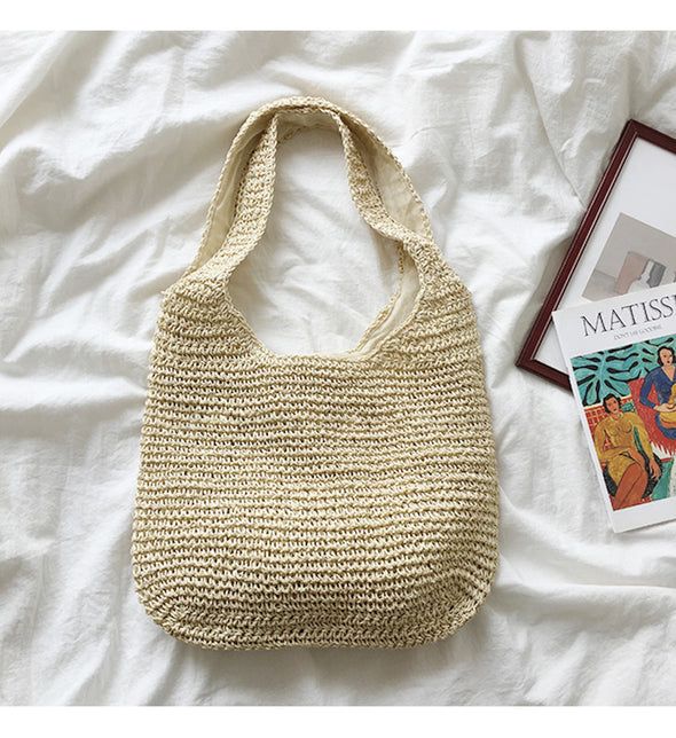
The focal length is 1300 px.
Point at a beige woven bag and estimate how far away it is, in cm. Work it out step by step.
Location: (315, 437)
Endpoints: (311, 643), (315, 97)
Size in pixels = sqrt((315 - 311)**2 + (643 - 97)**2) = 546 px
Actual size ~ 52.0 cm
Depth = focal length * actual size / size in pixels = 1300 * 52.0 / 546 = 123.8 cm
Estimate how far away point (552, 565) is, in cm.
126.5
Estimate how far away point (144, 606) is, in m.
1.220
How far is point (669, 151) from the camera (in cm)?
130.7
